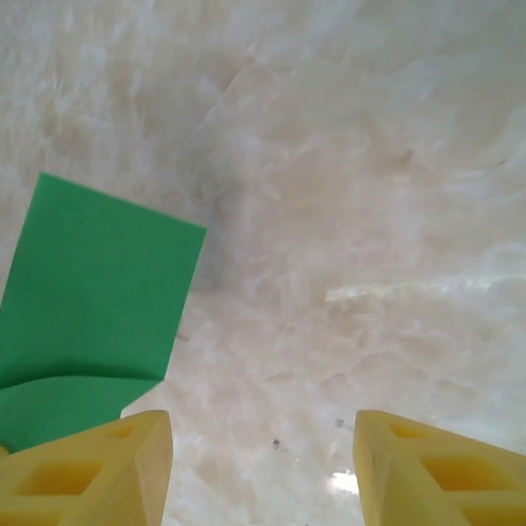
**Question:** What's the remaining forward stroke to the green sheet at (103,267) (m)?
**Answer:** 0.119

**Question:** How far sideways must you move the gripper to be aligned with the green sheet (m)? Count right as positive.
**Answer:** -0.076

